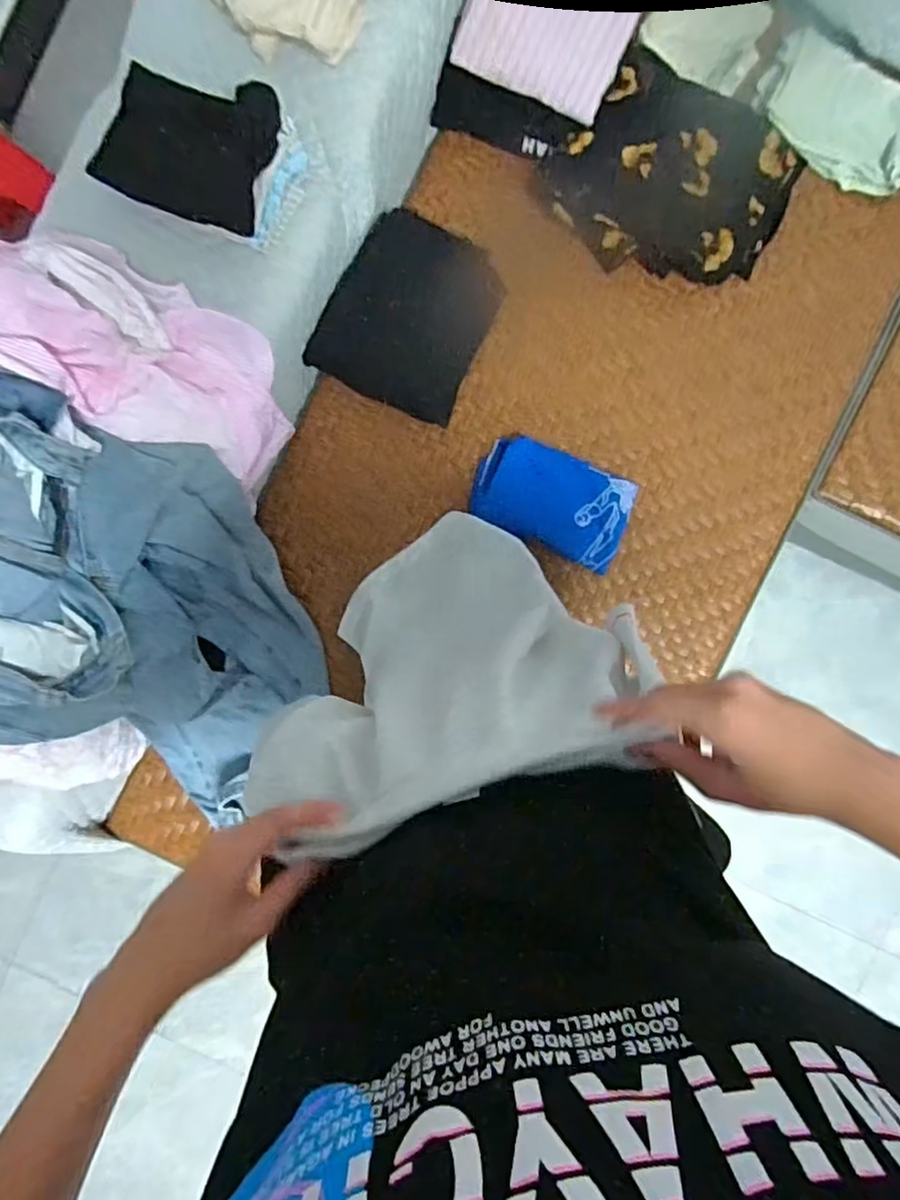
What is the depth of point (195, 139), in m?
0.66
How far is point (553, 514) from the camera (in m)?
0.83
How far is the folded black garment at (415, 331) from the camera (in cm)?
84.3
